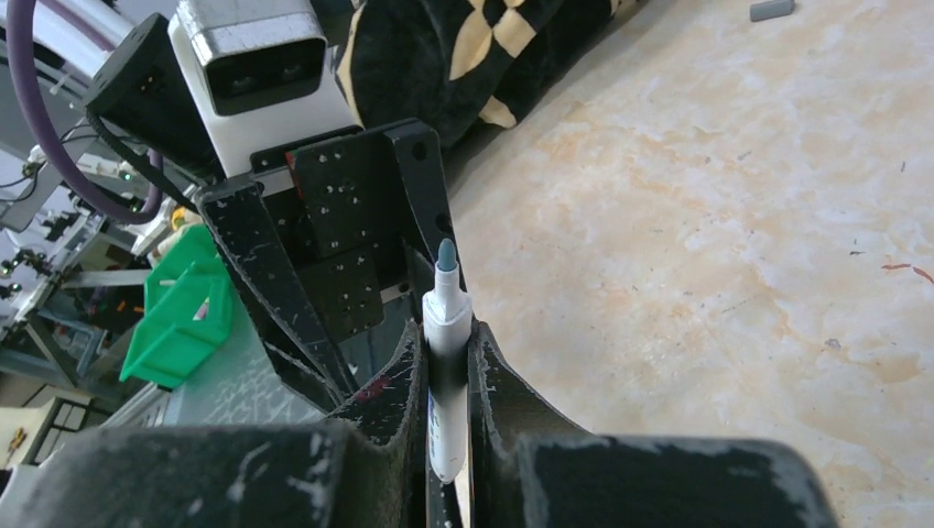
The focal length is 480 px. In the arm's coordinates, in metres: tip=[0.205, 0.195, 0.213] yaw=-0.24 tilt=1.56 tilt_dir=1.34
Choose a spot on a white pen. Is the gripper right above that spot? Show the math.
White pen: at (445, 303)
Going straight down, the gripper lands at: (661, 482)
Error right in the picture ~ 0.014 m, ignoring height (the point only appears left of the landing spot because of the viewpoint)
Error up in the picture ~ -0.007 m, ignoring height (the point only appears above the landing spot because of the viewpoint)
Picture right, in the arm's axes = (cos(yaw), sin(yaw)) = (cos(-0.24), sin(-0.24)) = (0.971, -0.238)
Picture up, in the arm's axes = (-sin(yaw), cos(yaw)) = (0.238, 0.971)
Move = error right * picture right + error up * picture up = 0.014 * (0.971, -0.238) + (-0.007) * (0.238, 0.971) = (0.012, -0.010) m
Target = tip + move = (0.205, 0.195) + (0.012, -0.010) = (0.217, 0.185) m
Distance to move = sqrt(0.012**2 + (-0.010)**2) = 0.016 m
Lined up (within 0.02 m)? 0.016 < 0.02, so yes
